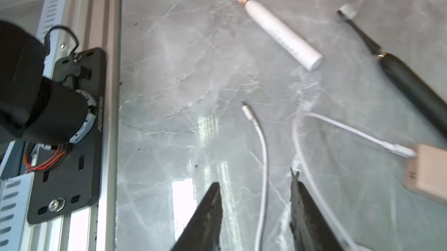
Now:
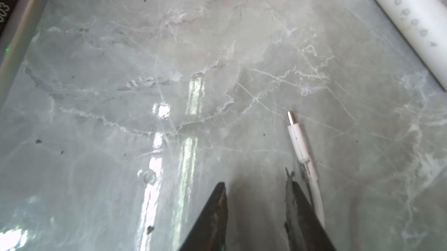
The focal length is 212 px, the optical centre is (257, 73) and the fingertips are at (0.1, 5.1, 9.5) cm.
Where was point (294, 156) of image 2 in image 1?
[247, 119]
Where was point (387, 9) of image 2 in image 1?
[277, 42]
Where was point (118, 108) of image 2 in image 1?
[168, 125]
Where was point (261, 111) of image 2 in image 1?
[231, 106]
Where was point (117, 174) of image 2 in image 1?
[176, 150]
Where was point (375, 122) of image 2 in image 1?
[281, 95]
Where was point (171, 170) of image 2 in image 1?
[199, 142]
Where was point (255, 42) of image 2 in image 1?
[222, 77]
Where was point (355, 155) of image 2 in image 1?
[275, 111]
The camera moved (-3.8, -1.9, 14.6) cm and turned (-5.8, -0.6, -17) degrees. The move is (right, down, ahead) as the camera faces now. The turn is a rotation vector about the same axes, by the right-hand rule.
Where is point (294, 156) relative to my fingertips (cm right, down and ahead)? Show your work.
In image 1: (247, 119)
Lens distortion: small
Corrected for the turn = (247, 119) rotated by (5.8, 0.6, 17) degrees = (240, 93)
Disparity in y = 93 − 156 = -63 px
Pixels from centre = 93 − 73 = 20 px
Depth = (focal length × move down − pixels from centre × move ahead) ÷ disparity = (212 × (-1.9) − 20 × 14.6) ÷ (-63) = (-402.8 − 292) ÷ (-63) = -694.8 ÷ (-63) = 11.0 cm
Right of the camera ≈ 1.9 cm
Down from the camera ≈ 4.1 cm
Offset = (right, down, depth) − fingertips = (1.9, 4.1, 11.0) − (0.1, 5.1, 9.5) = (1.8, -1.0, 1.5) cm
Between the fingers? no
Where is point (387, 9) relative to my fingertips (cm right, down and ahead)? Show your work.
In image 1: (277, 42)
Lens distortion: small
Corrected for the turn = (277, 42) rotated by (5.8, 0.6, 17) degrees = (291, 28)
Disparity in x = 291 − 387 = -96 px
Pixels from centre = 291 − 257 = 34 px
Depth = (focal length × move right − pixels from centre × move ahead) ÷ disparity = (212 × (-3.8) − 34 × 14.6) ÷ (-96) = (-805.6 − 496.4) ÷ (-96) = -1302 ÷ (-96) = 13.6 cm
Right of the camera ≈ 8.4 cm
Down from the camera ≈ -3.8 cm
Offset = (right, down, depth) − fingertips = (8.4, -3.8, 13.6) − (0.1, 5.1, 9.5) = (8.3, -8.9, 4.1) cm
Between the fingers? no
